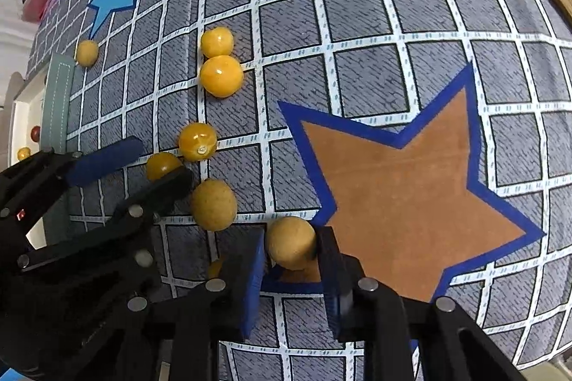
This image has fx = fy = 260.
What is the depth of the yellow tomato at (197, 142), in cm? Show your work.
Real span ≈ 2.0 cm
Edges: (197, 122), (197, 160)
Span in pixels = 160 - 122 = 38 px
Depth = focal length · real span / span in pixels = 260 · 2.0 / 38 = 13.7 cm
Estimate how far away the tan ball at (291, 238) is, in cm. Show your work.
Real span ≈ 2.5 cm
Edges: (291, 216), (291, 270)
Span in pixels = 270 - 216 = 54 px
Depth = focal length · real span / span in pixels = 260 · 2.5 / 54 = 12.0 cm
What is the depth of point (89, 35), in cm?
19.6
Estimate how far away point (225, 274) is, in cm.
8.3
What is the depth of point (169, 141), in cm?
15.4
